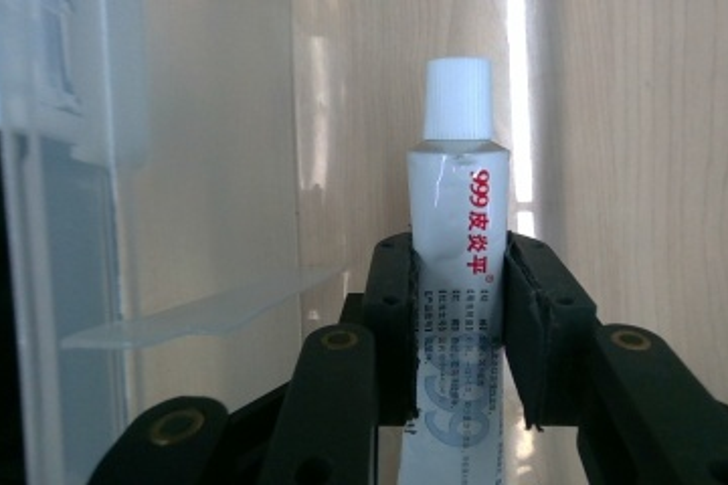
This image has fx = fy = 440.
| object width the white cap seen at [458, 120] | 1.3cm |
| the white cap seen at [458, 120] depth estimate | 8.9cm |
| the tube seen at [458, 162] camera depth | 8.5cm |
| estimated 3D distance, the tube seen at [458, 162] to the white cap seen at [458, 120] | 1.0cm |
